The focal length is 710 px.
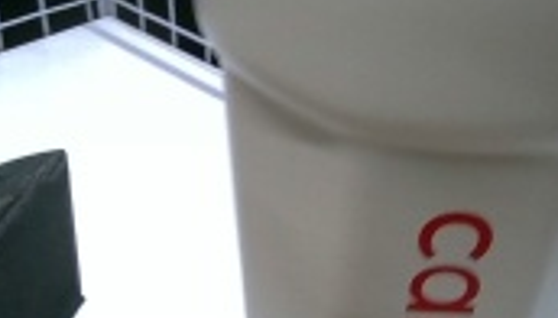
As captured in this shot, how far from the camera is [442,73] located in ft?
0.296

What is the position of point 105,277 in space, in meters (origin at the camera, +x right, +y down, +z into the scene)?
(-0.053, 0.036, 0.220)

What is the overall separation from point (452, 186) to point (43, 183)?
5.7 centimetres

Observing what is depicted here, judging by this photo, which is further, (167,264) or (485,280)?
(167,264)

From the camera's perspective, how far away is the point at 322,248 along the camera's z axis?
120 mm

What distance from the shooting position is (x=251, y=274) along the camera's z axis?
0.473 feet

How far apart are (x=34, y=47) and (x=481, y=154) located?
11.53 inches

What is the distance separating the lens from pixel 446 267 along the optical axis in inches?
4.51

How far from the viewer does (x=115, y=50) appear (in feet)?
1.125

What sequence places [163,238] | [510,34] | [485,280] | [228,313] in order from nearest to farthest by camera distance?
[510,34]
[485,280]
[228,313]
[163,238]

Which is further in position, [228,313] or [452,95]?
[228,313]

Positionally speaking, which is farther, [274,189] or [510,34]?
[274,189]

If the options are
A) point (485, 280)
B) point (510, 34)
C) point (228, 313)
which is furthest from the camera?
point (228, 313)

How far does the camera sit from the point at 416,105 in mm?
94

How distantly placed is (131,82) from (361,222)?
8.85 inches

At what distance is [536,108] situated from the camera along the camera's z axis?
92 mm

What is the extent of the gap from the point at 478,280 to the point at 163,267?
128mm

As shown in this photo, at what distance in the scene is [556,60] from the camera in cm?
8.8

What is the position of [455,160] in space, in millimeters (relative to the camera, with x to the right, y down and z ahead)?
(26, 0, 101)

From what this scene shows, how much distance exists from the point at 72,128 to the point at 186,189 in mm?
64

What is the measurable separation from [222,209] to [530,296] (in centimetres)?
14.0

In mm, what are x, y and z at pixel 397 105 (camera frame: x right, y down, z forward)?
(16, -7, 94)

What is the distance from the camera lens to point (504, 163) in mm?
101
